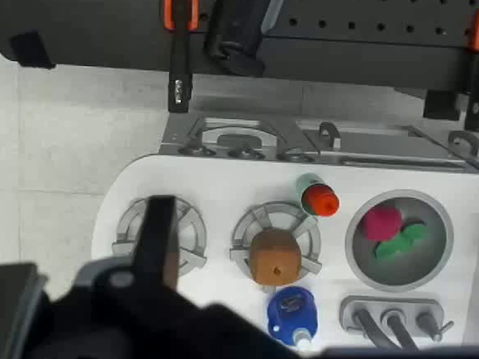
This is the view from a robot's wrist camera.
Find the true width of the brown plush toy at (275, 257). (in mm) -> Around 75 millimetres.
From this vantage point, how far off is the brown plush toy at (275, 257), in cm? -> Around 85 centimetres.
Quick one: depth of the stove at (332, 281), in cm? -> Around 93 centimetres.
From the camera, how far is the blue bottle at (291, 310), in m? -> Around 0.89 metres.
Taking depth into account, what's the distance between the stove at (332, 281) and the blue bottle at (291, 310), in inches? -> Around 3 inches.
